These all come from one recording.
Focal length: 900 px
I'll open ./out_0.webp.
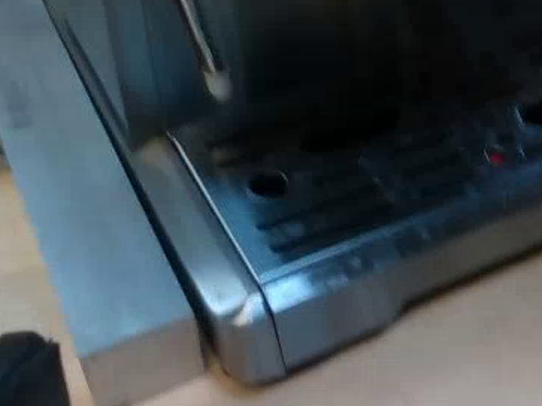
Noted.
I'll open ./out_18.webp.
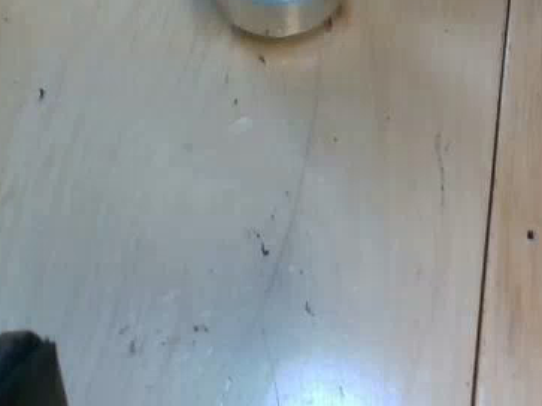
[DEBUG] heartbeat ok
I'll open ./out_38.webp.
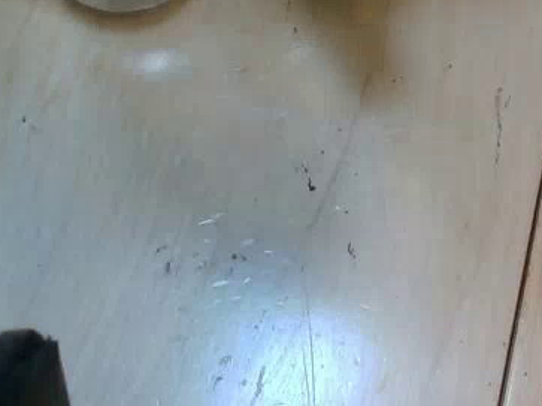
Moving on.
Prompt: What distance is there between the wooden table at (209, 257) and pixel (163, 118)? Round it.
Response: 5 centimeters

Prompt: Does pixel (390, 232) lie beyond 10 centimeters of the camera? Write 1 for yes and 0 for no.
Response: 1

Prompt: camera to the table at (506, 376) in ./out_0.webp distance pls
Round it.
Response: 42 centimeters

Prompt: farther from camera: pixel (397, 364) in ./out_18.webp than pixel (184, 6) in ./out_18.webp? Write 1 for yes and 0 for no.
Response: 0

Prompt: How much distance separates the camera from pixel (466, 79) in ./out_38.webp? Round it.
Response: 33 centimeters

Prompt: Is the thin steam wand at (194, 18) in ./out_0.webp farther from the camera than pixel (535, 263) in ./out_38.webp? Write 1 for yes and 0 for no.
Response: 1

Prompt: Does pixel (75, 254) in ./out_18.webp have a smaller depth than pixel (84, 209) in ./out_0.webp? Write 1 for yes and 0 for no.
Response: 1

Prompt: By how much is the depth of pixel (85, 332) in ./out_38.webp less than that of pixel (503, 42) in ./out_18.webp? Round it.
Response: 6 centimeters

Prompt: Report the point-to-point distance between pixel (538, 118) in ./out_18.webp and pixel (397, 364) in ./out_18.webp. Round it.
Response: 11 centimeters

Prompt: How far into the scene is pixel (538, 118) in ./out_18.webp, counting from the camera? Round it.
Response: 35 centimeters

